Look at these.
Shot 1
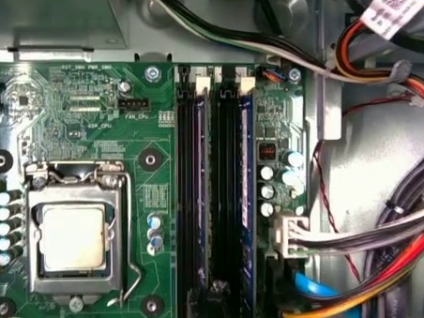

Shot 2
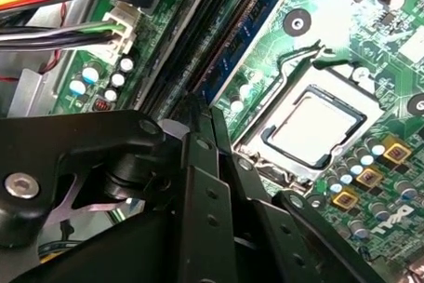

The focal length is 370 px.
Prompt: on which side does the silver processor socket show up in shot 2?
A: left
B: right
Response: B: right

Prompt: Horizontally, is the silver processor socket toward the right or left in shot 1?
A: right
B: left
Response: B: left

